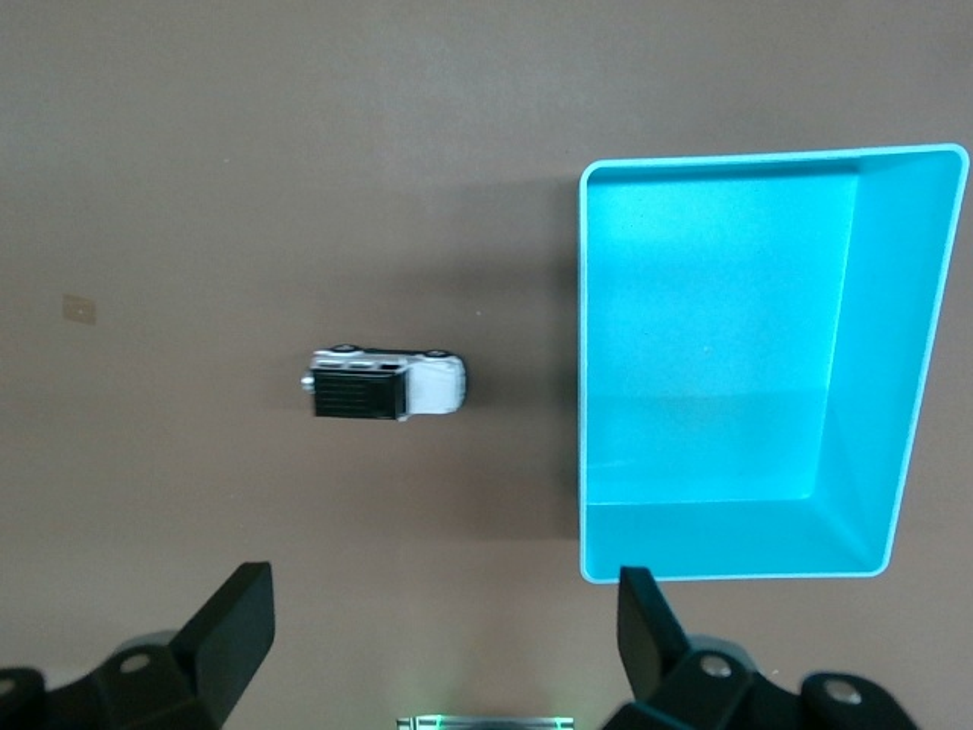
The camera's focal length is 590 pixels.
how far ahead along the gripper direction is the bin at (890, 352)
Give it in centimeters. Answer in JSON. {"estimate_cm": 27.4}
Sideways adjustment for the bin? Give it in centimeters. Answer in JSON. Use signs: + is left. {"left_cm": -31.1}
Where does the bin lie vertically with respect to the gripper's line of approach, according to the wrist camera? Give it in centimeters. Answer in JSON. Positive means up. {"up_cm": 3.9}
